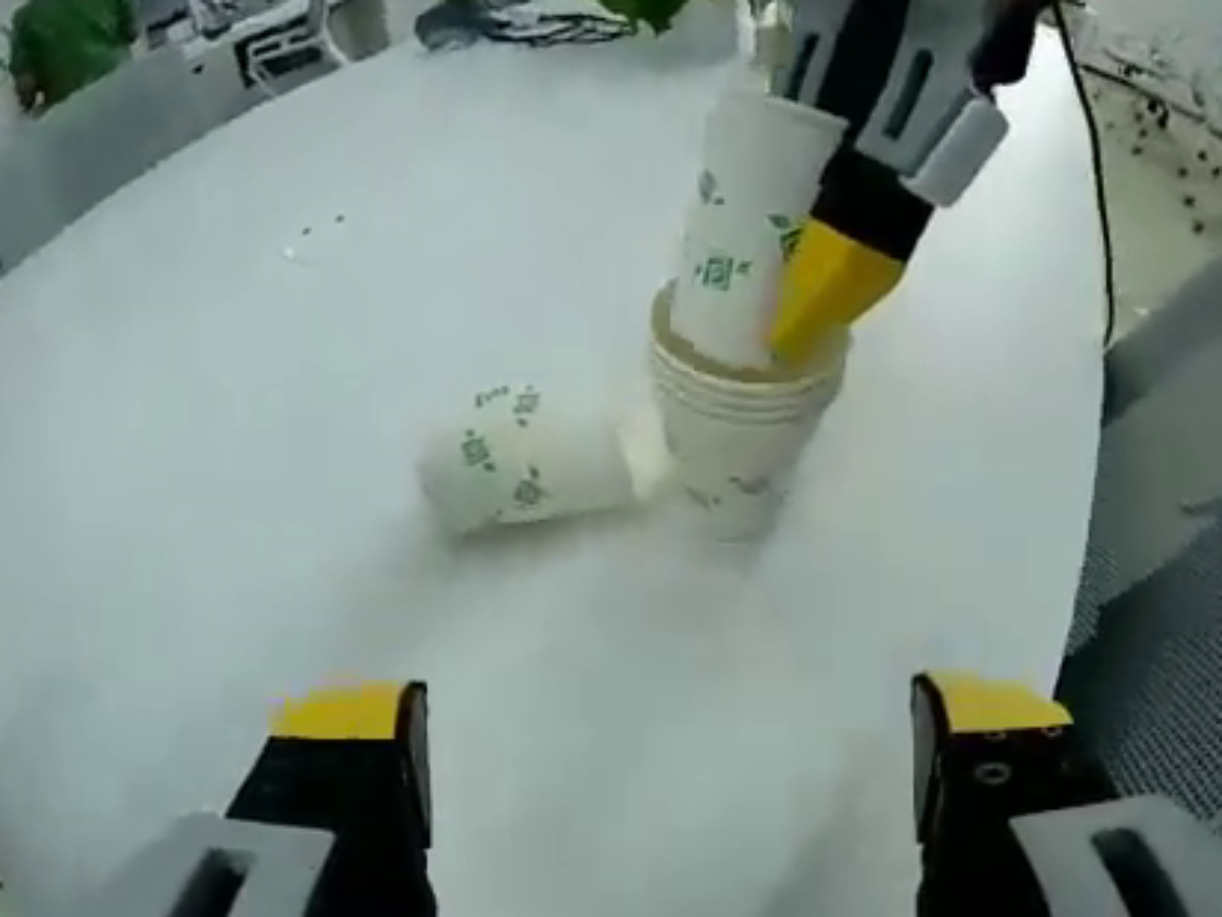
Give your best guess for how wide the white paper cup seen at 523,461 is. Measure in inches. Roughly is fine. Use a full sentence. The real width of the white paper cup seen at 523,461 is roughly 2 inches.
